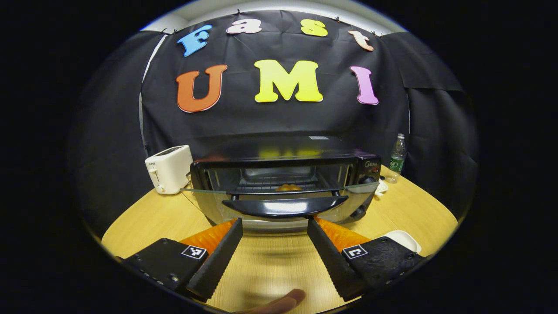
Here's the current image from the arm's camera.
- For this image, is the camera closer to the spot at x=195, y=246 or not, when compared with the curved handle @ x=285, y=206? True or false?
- true
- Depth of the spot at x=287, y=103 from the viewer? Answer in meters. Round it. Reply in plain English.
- From the viewpoint of this photo, the spot at x=287, y=103 is 0.57 meters away.
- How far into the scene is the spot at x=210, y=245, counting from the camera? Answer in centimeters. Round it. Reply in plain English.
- The range from the camera to the spot at x=210, y=245 is 8 centimeters.
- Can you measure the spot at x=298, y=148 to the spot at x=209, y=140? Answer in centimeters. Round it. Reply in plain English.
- The Euclidean distance from the spot at x=298, y=148 to the spot at x=209, y=140 measures 51 centimeters.
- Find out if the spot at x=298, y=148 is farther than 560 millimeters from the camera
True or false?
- false
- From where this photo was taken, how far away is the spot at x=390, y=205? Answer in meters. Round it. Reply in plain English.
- The spot at x=390, y=205 lies at roughly 0.27 meters from the camera.
